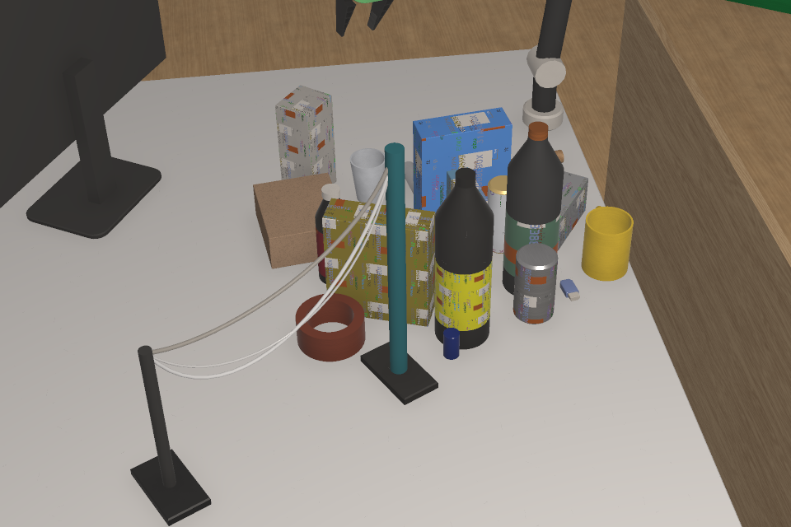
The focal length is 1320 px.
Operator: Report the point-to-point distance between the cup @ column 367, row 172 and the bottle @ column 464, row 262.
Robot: Approx. 42cm.
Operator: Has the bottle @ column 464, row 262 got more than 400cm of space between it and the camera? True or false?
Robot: False.
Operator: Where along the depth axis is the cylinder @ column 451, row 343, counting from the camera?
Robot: Approx. 204cm.
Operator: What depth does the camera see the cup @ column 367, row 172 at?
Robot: Approx. 232cm.
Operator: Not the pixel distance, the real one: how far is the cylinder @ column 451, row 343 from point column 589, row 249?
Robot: Approx. 31cm.
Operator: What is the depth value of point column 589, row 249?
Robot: Approx. 218cm.
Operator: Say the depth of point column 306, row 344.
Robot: Approx. 206cm.
